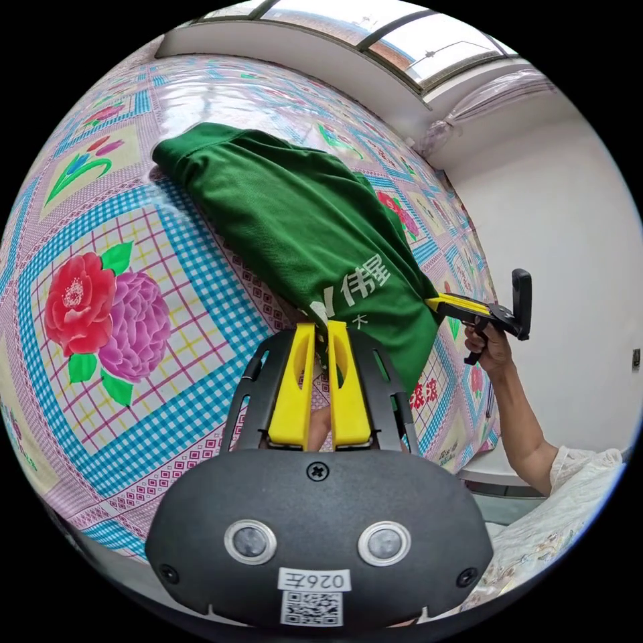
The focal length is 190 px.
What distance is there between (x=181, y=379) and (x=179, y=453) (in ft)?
0.229

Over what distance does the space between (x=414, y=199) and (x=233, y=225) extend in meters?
0.689

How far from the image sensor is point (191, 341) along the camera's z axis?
0.469 feet

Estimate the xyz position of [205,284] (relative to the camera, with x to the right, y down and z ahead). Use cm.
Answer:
(-11.3, -4.1, 15.6)

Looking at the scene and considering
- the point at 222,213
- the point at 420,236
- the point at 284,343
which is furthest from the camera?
the point at 420,236

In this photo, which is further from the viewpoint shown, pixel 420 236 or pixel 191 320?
pixel 420 236

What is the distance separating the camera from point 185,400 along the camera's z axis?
130mm

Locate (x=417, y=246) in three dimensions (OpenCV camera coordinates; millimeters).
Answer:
(247, -214, 431)

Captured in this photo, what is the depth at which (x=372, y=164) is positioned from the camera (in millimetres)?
444

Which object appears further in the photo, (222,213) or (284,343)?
(222,213)

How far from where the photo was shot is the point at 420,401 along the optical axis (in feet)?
1.020

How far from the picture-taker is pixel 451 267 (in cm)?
56.1

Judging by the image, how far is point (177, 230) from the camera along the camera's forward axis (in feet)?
0.471

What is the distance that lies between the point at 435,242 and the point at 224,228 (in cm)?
63.9

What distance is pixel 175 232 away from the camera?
0.142 m

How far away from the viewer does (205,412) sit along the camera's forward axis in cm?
13.7

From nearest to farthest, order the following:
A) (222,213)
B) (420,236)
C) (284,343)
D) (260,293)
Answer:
1. (284,343)
2. (222,213)
3. (260,293)
4. (420,236)

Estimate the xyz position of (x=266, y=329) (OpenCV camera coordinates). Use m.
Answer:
(-0.058, 0.002, 0.184)

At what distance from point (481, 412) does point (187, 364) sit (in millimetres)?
935

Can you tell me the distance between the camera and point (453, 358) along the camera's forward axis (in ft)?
1.410

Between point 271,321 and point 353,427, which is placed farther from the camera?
point 271,321

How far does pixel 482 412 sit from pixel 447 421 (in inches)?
17.26

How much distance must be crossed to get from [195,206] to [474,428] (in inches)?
37.29
